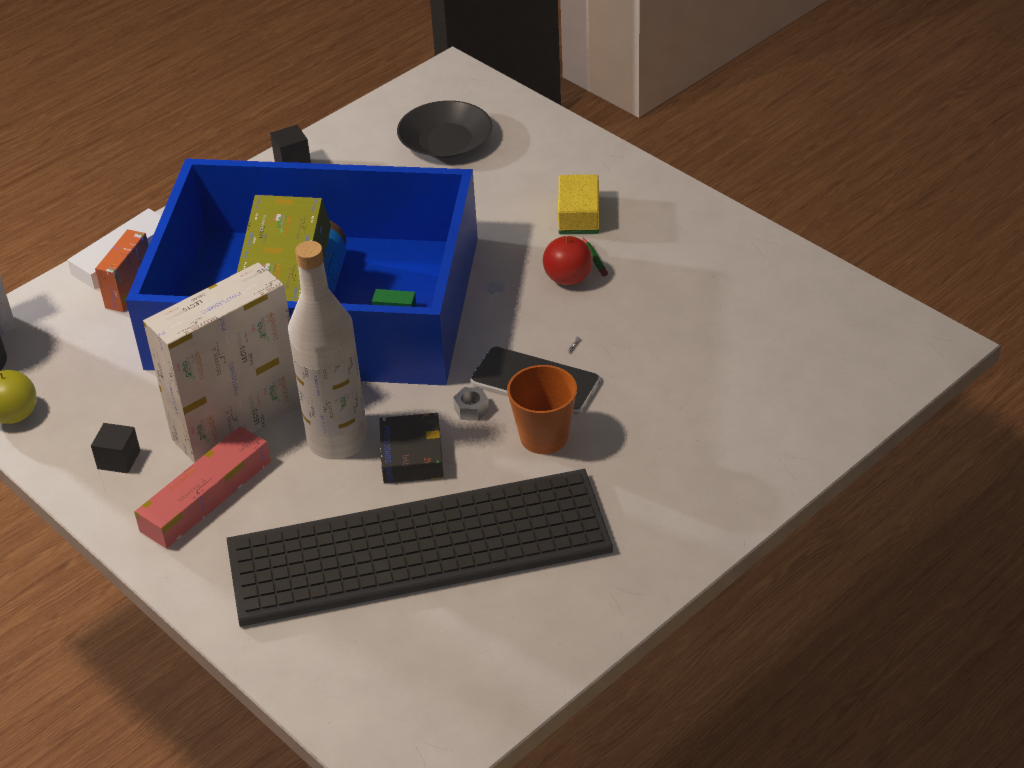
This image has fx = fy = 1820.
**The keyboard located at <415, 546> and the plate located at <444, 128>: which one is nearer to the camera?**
the keyboard

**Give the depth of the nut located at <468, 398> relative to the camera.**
7.5 feet

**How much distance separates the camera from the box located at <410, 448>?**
7.2 feet

